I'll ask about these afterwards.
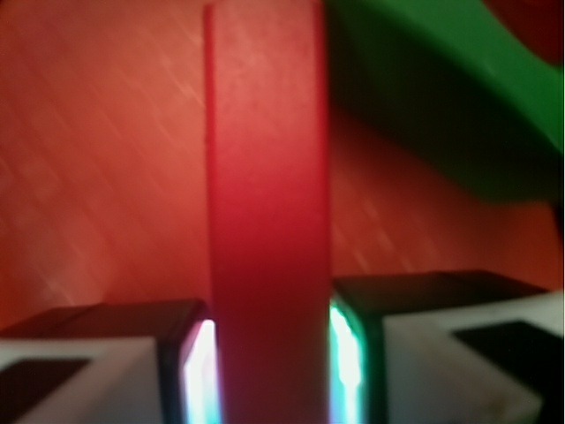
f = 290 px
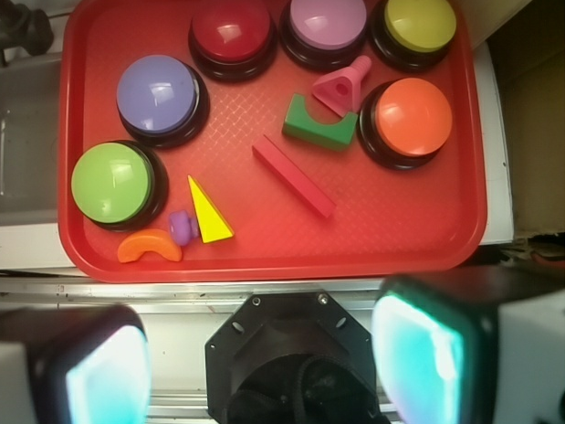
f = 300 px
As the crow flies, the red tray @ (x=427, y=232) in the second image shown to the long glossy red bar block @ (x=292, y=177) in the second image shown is 0.144 m.
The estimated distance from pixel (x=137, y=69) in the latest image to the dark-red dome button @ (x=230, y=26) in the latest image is 0.090 m.
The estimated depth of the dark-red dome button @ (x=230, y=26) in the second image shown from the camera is 0.258 m.
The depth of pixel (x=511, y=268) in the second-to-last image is 0.066 m.
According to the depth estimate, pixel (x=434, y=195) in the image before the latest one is 0.063 m from the camera.
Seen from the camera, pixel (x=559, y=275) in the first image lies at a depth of 0.068 m.
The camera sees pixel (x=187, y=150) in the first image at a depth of 0.061 m.
